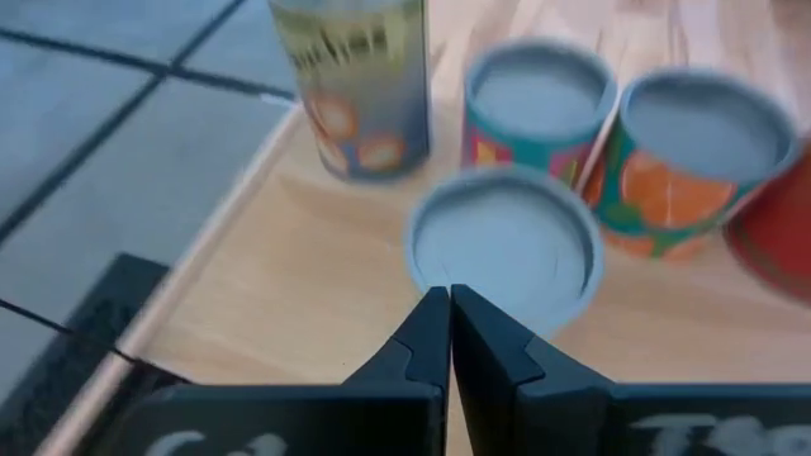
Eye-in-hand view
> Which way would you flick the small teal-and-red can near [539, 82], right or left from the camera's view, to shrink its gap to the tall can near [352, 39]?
left
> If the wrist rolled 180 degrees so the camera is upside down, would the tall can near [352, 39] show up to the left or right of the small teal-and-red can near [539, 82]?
right
